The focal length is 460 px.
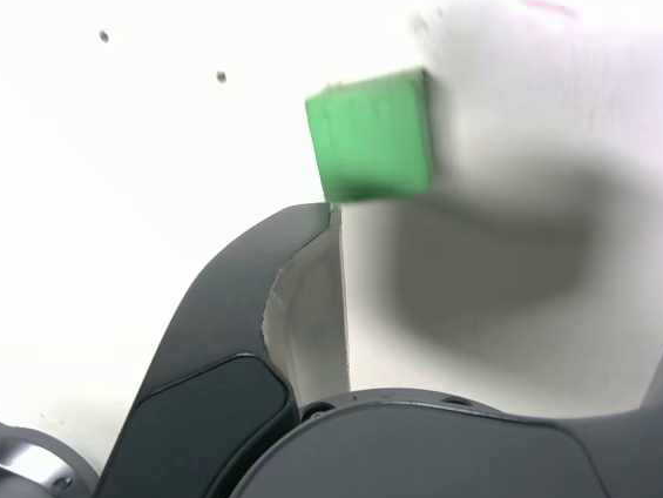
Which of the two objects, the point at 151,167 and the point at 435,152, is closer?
the point at 435,152

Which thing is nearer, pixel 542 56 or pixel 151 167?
pixel 542 56

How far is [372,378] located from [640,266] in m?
0.15

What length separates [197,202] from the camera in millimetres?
236

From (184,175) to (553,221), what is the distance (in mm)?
175

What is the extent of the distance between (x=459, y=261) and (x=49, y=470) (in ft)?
1.18

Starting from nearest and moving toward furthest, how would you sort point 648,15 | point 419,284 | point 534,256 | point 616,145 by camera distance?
1. point 648,15
2. point 616,145
3. point 534,256
4. point 419,284

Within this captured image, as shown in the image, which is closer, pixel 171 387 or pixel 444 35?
pixel 171 387

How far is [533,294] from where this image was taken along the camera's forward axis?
8.50 inches

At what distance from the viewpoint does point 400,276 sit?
0.748 feet

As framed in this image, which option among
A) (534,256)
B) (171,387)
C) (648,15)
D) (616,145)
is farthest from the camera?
(534,256)

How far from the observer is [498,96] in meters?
0.18

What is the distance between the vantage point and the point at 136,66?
0.21 m

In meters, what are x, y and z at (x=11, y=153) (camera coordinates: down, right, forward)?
(-0.052, -0.174, 0.249)

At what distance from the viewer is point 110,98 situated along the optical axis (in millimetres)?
220

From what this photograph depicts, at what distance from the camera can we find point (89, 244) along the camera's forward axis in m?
0.27

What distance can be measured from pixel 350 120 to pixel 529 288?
0.397ft

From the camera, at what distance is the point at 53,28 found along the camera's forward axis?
0.693 feet

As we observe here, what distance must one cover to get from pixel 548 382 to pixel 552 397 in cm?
1.1

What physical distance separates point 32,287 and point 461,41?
28.9cm

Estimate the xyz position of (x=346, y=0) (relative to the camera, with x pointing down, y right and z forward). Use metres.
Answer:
(-0.097, 0.006, 0.178)

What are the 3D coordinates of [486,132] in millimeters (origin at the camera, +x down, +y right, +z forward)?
(-48, 64, 188)

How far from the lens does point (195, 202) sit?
236 millimetres
